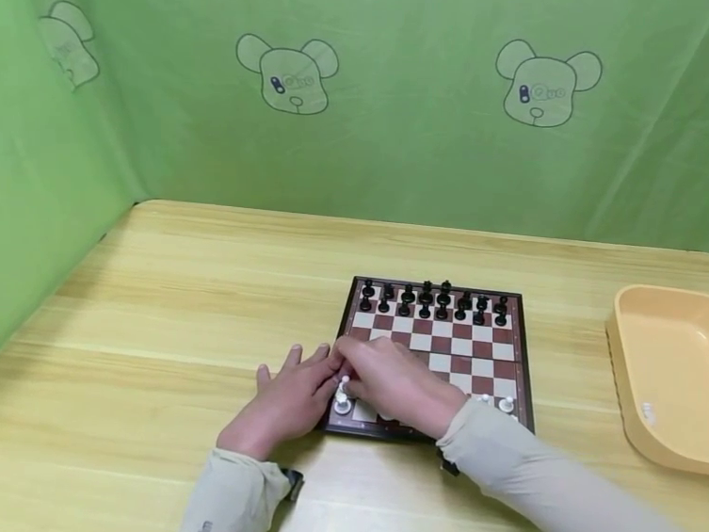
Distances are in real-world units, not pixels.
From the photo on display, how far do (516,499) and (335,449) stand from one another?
20.2 cm

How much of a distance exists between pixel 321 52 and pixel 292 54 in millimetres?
36

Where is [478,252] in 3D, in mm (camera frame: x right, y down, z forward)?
(199, -25, 708)

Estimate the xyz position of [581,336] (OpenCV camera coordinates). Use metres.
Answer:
(0.307, 0.106, 0.593)

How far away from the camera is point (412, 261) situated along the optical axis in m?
0.698

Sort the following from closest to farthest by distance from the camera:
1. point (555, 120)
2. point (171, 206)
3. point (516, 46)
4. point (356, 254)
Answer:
point (516, 46), point (555, 120), point (356, 254), point (171, 206)

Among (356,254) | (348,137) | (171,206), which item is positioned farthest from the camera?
(171,206)

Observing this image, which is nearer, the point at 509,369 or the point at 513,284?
the point at 509,369

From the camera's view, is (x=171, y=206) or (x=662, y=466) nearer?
(x=662, y=466)

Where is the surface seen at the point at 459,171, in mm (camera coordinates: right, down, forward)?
(157, -157, 660)

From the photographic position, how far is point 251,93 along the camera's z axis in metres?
0.602

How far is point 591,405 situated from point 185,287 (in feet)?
1.829

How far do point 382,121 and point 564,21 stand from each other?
25.6cm

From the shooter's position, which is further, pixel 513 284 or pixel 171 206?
pixel 171 206

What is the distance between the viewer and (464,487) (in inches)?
18.43

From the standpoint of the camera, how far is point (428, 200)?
2.390 feet

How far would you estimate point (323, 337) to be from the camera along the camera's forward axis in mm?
615

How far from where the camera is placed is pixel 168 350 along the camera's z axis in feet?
1.981

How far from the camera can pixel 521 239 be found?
726mm

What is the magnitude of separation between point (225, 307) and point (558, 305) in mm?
470

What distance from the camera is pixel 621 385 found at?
0.532m

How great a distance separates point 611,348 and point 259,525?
458mm

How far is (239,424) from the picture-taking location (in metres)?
0.441
